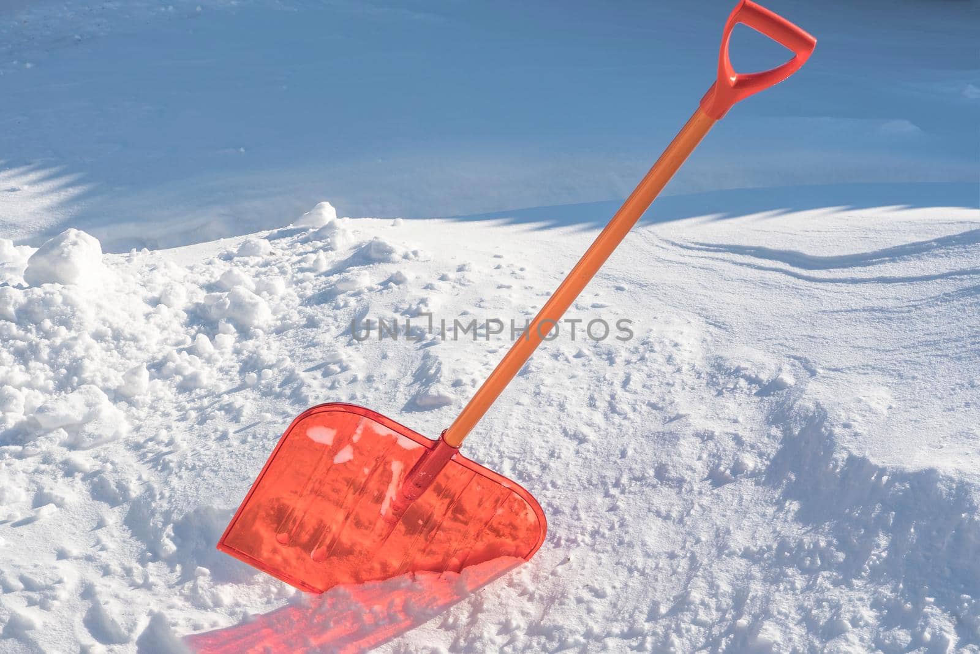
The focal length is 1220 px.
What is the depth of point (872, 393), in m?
2.084
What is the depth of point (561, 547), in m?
1.994
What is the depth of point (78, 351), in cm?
239.4
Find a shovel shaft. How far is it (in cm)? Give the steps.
Location: (580, 276)
Opposite edges: (448, 443), (707, 114)
Size in pixels = √((707 − 448)² + (443 − 114)²) = 419 px
True size ≈ 62.4 cm
Depth = focal length × true size / size in pixels = 1220 × 62.4 / 419 = 181.7 cm
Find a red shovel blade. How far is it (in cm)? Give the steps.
Location: (359, 513)
Opposite edges: (244, 501), (544, 516)
Size in pixels = √((544 − 244)² + (516 − 501)²) = 300 px
True size ≈ 48.3 cm
Depth = focal length × true size / size in pixels = 1220 × 48.3 / 300 = 196.4 cm
